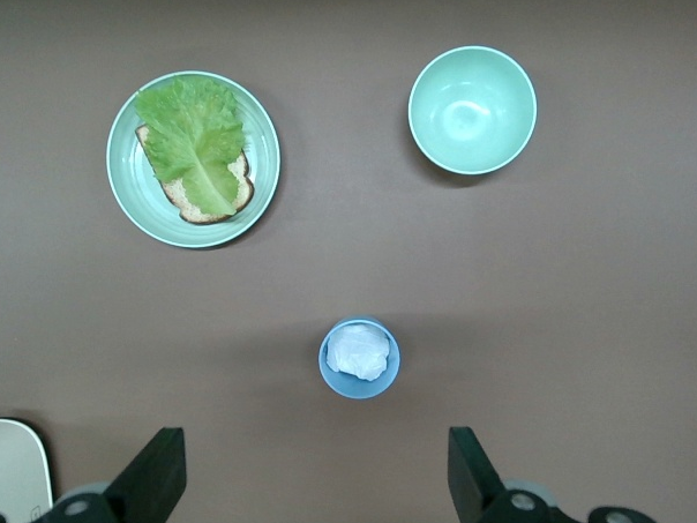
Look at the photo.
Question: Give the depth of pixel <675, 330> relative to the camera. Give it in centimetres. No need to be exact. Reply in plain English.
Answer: The distance from the camera to pixel <675, 330> is 53 cm.

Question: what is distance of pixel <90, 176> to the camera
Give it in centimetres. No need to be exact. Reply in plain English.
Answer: Seen from the camera, pixel <90, 176> lies at a depth of 53 cm.

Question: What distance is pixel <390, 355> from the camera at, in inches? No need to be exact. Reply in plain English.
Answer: In this image, the depth of pixel <390, 355> is roughly 19 in.

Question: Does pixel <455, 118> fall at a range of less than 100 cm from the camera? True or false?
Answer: True.

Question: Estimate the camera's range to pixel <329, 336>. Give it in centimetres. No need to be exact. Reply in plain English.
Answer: The estimated depth of pixel <329, 336> from the camera is 49 cm.

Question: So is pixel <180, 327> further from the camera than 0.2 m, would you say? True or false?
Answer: True.

